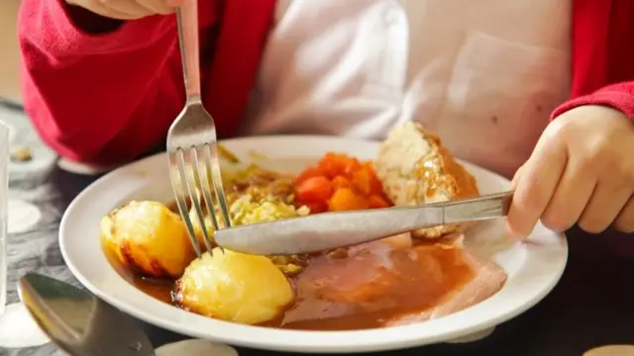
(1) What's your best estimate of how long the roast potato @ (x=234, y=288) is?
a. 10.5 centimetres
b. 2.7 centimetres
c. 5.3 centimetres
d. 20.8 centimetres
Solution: c. 5.3 centimetres
